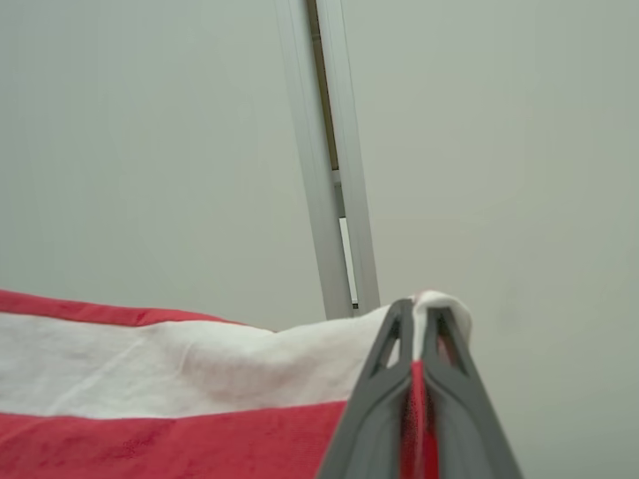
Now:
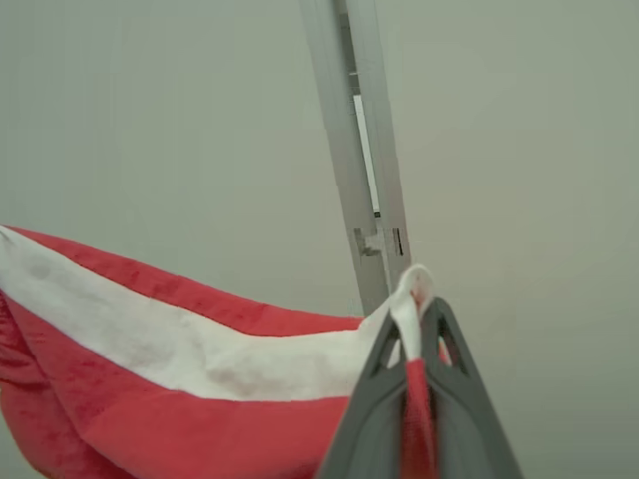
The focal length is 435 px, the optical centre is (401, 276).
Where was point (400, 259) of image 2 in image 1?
hidden
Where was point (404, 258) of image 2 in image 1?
hidden
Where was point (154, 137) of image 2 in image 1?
[162, 277]
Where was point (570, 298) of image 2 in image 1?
[527, 427]
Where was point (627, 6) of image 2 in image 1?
[556, 197]
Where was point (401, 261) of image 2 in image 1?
hidden
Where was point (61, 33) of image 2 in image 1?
[89, 187]
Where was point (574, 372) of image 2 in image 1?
out of view
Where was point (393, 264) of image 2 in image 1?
hidden
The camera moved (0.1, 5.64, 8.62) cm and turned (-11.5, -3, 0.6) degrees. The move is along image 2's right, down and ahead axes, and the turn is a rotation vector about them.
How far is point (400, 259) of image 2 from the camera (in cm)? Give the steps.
Match in image 1: hidden, so can't triangulate
Depth ≈ 55.0 cm
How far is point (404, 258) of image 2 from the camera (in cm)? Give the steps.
Match in image 1: hidden, so can't triangulate
Depth ≈ 54.9 cm
